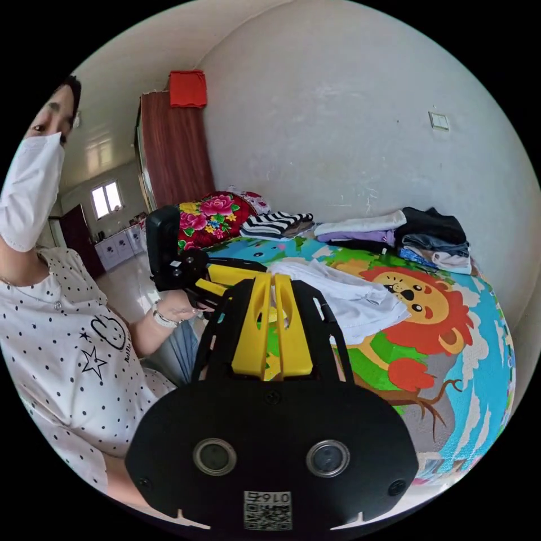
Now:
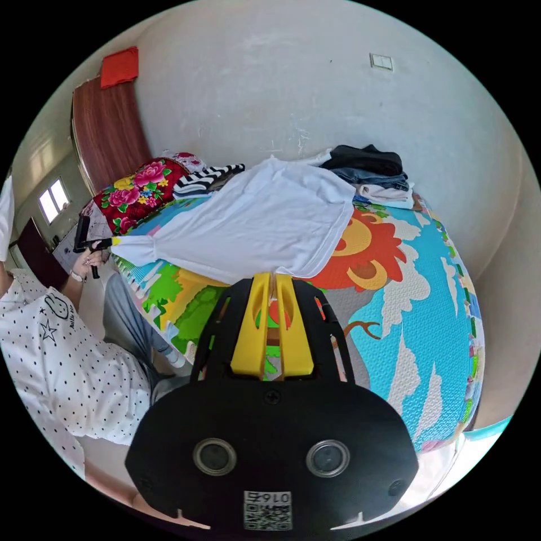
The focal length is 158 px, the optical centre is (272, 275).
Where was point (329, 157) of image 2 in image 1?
[404, 221]
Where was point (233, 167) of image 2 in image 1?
[303, 216]
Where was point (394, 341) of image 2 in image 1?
[469, 392]
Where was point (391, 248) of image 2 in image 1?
[463, 315]
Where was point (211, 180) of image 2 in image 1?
[285, 226]
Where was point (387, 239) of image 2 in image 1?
[460, 307]
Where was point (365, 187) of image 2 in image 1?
[436, 254]
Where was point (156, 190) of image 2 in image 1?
[224, 223]
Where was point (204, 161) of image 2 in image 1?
[270, 204]
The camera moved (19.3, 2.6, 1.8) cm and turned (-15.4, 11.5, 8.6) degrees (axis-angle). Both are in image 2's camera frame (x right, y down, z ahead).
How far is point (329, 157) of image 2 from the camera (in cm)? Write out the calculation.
Match in image 1: (404, 221)
Lens distortion: too large to triangulate
Depth: about 52.5 cm
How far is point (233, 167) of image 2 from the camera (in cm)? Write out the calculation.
Match in image 1: (303, 216)
Lens distortion: too large to triangulate
Depth: about 86.3 cm
